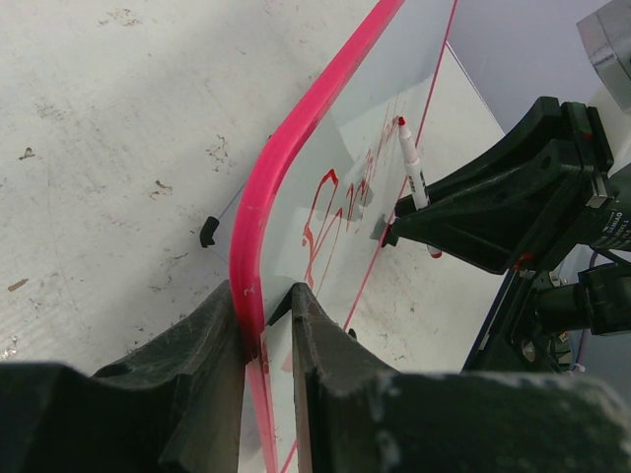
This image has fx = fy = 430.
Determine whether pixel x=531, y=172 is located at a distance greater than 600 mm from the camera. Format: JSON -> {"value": false}
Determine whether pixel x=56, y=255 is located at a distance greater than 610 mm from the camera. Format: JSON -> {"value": false}
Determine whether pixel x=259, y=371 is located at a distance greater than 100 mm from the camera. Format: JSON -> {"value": true}
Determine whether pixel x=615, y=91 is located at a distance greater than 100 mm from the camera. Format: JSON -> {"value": true}
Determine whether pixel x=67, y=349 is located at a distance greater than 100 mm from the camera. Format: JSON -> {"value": true}
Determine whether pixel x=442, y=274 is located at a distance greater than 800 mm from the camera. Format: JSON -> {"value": false}
